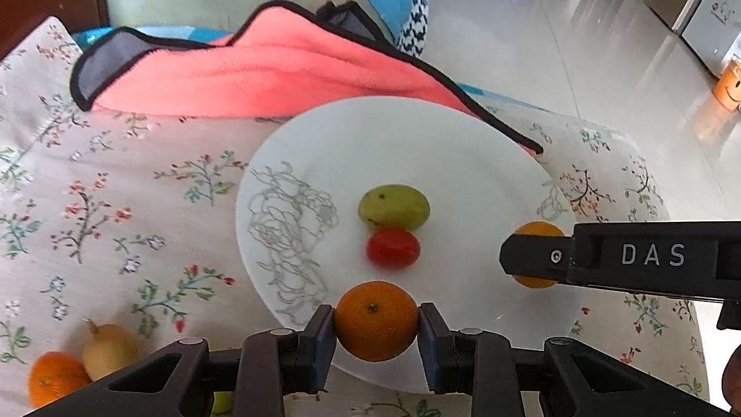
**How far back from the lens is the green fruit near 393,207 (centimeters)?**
The green fruit near 393,207 sits about 21.3 cm away.

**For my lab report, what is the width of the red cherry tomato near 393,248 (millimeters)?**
Approximately 28 mm.

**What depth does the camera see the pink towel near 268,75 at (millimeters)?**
The camera is 268 mm from the pink towel near 268,75.

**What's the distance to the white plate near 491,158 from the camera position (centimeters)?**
28.0 cm from the camera.

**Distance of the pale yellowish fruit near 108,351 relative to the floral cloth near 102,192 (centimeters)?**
~11.2 cm

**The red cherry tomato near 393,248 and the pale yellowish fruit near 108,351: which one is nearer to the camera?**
Closer: the pale yellowish fruit

